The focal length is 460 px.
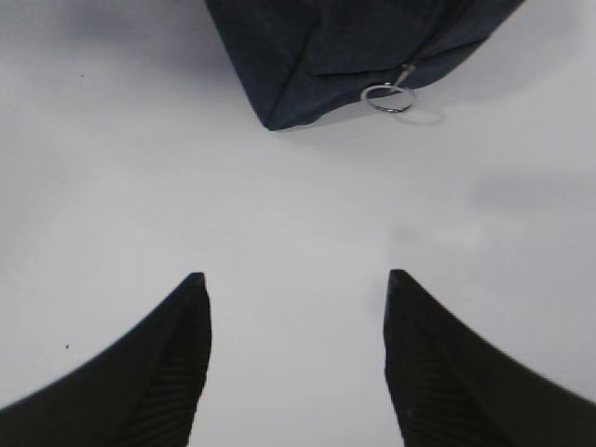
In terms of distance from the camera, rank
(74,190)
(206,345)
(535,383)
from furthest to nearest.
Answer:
(74,190)
(206,345)
(535,383)

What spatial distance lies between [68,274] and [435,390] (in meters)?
0.25

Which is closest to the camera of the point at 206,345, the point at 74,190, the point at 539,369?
the point at 206,345

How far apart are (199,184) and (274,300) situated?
3.52 inches

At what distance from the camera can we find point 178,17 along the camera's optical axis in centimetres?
30.3

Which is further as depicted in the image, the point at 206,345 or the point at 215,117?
the point at 215,117

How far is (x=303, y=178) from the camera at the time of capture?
0.31m

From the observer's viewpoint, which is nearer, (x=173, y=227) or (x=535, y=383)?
(x=535, y=383)

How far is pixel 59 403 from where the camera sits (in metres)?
0.07

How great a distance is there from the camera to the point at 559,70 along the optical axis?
1.223ft

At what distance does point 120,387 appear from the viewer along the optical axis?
0.07 metres

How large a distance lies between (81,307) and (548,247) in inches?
13.08

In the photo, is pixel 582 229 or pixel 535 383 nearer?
pixel 535 383

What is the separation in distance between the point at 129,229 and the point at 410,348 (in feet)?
0.74

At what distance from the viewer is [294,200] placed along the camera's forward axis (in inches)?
12.16

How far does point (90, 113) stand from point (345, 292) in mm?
200

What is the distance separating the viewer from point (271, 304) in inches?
11.74

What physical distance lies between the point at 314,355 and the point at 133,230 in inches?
5.54

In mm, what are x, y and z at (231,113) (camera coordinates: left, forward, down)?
(46, 305, -62)

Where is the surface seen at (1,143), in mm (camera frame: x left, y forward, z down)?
(175, 270, -37)

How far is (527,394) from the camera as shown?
0.223 ft

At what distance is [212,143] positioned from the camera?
300 mm

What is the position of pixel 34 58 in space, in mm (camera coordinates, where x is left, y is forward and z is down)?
(161, 280, -90)
